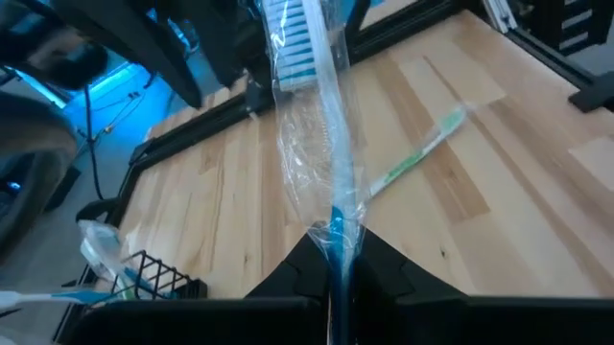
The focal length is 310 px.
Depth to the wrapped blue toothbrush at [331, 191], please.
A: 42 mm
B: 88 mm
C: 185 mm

B

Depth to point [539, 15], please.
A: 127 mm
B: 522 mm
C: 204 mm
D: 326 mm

B

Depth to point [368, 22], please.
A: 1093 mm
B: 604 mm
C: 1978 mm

B

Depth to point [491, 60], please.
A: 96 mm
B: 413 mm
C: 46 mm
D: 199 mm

B

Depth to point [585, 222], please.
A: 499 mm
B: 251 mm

B

